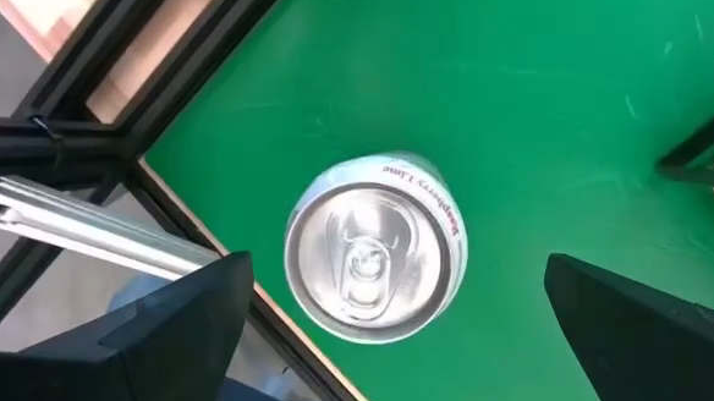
**In terms of depth, which comes first from the camera: the point at (654, 86) or the point at (400, 179)?**
the point at (400, 179)

**In terms of depth, which comes first from the camera: the point at (324, 316) or the point at (482, 263)?**
the point at (324, 316)

**please estimate depth for the point at (378, 144)**
about 241 millimetres

